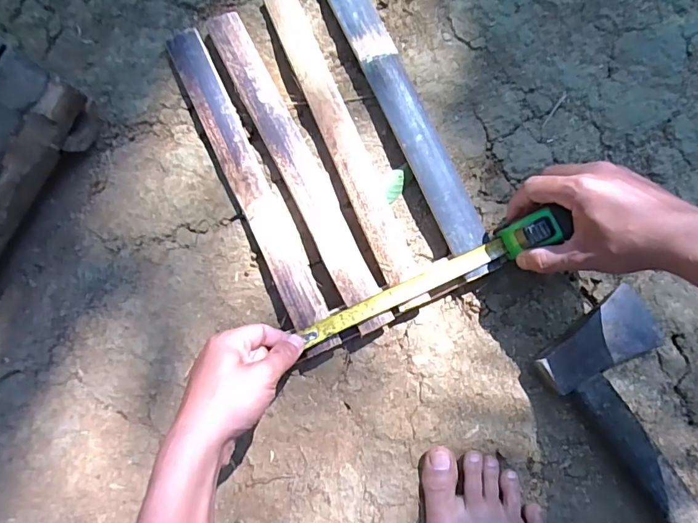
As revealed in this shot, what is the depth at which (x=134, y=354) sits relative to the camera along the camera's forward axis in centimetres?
45.8

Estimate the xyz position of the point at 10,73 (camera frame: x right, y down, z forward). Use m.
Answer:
(-0.281, -0.156, 0.392)

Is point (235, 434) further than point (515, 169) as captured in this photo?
No

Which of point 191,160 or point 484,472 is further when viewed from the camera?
point 191,160

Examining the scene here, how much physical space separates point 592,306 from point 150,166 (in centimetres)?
47.0

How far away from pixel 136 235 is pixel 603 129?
495 mm

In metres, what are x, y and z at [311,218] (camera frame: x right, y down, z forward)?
(-0.036, -0.042, 0.441)

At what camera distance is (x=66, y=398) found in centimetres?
46.1

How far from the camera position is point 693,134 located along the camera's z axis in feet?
1.472

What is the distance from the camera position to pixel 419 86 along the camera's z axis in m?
0.470

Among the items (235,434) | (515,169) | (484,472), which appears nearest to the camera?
(235,434)

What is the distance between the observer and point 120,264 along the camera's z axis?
47.1 cm

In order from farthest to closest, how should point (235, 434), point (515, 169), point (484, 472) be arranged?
point (515, 169) > point (484, 472) > point (235, 434)

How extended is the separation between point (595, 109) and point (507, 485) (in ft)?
1.273

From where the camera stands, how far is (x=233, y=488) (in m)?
0.447

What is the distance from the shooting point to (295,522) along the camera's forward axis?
43.7 centimetres

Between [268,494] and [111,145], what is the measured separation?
39.1 cm

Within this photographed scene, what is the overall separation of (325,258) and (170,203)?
0.172m

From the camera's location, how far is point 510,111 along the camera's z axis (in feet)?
1.533

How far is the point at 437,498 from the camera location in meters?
0.404

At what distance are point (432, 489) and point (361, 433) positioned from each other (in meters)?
0.083

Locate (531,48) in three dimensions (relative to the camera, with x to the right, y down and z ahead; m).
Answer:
(0.195, -0.227, 0.475)
